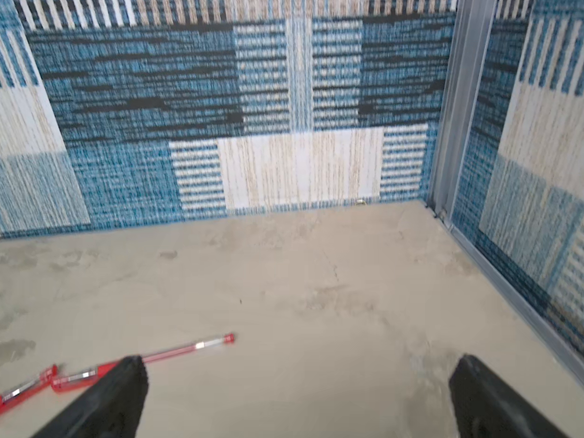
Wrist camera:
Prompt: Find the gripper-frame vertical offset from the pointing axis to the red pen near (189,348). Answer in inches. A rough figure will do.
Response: The up/down move of the end effector in its own frame that lines it up with the red pen near (189,348) is 6 in down.

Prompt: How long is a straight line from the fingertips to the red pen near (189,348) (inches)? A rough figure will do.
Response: Right now, the red pen near (189,348) is 9 in from the gripper tips.

